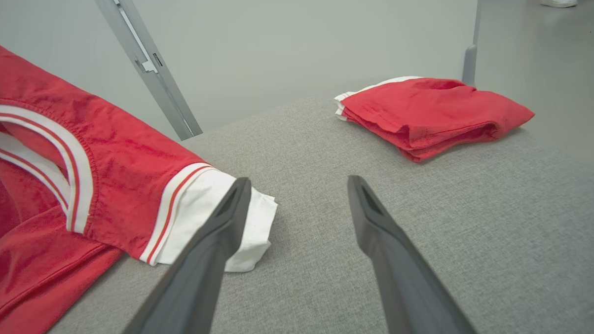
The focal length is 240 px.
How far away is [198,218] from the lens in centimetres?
21.9

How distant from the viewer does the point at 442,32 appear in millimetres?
810

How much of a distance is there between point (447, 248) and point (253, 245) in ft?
0.476

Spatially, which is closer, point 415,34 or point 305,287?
point 305,287

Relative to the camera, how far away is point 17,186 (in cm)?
22.2

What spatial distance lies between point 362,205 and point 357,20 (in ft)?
2.615

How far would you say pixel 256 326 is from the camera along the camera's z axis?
169mm

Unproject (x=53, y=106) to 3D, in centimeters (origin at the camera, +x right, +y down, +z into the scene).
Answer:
(-23.6, -5.8, 21.9)

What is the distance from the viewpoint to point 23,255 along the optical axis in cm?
21.2

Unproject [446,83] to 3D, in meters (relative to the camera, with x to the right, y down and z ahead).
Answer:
(0.196, -0.110, 0.320)

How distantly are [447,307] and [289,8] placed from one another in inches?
30.32

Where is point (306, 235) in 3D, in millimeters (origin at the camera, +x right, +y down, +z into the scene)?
(8, 60, 214)

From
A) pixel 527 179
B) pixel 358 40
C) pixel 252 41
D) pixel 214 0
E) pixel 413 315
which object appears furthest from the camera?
pixel 358 40

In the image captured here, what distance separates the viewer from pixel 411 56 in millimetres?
829

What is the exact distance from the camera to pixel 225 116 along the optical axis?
775 mm

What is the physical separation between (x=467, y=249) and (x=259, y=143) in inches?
10.51

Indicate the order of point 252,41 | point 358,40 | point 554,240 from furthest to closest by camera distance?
point 358,40 > point 252,41 > point 554,240

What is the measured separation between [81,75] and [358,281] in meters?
0.819

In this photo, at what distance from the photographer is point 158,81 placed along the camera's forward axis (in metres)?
0.670

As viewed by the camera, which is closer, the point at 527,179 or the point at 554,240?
the point at 554,240

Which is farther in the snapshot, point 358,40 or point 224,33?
point 358,40

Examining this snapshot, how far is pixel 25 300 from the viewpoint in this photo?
191mm

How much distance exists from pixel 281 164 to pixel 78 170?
0.203m
